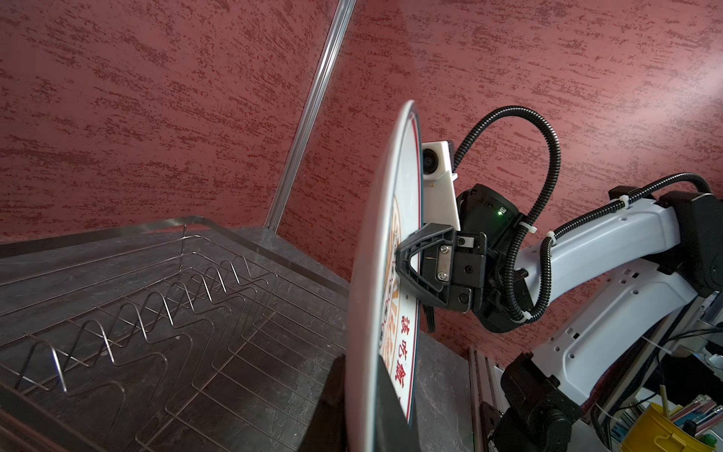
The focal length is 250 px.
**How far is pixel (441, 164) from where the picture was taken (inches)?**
roughly 9.0 in

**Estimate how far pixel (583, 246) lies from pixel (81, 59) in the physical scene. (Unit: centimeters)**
roughly 72.6 cm

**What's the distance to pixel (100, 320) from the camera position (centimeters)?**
roughly 32.1 cm

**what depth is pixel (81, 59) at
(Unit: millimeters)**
roughly 372 mm

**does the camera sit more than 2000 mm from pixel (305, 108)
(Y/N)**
N

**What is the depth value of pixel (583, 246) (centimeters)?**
roughly 30.6 cm

